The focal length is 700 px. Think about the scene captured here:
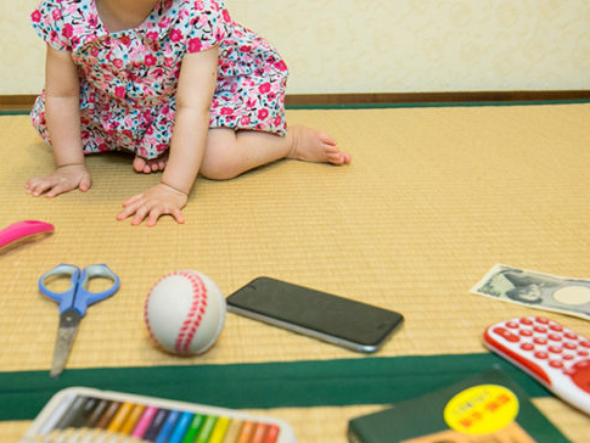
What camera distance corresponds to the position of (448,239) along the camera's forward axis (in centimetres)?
100

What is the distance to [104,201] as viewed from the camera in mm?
1094

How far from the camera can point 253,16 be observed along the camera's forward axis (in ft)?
5.79

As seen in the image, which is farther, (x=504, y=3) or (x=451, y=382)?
(x=504, y=3)

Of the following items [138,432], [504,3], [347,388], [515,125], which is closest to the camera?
[138,432]

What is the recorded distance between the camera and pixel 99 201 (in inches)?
43.1

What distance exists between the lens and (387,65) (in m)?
1.88

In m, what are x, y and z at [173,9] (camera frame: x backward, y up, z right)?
(-1.07, 0.34, -0.19)

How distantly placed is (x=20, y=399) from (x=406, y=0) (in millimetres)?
1518

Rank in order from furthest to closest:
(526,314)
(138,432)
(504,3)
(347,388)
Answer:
(504,3) > (526,314) > (347,388) > (138,432)

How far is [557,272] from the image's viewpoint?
922mm

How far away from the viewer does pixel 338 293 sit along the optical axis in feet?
2.77

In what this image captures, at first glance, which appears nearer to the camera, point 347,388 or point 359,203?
point 347,388

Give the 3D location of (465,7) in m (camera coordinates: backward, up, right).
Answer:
(-1.87, 0.57, 0.45)

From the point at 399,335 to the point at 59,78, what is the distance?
2.34ft

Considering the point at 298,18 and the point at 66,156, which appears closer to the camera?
the point at 66,156

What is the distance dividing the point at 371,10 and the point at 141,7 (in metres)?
0.89

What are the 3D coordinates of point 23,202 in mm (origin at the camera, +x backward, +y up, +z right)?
(-1072, 30, -428)

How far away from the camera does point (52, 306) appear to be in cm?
78

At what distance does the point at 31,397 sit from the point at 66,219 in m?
0.43

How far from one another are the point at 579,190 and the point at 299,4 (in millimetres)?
887

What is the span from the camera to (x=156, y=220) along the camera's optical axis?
1.02m

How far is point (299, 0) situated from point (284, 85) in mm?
579
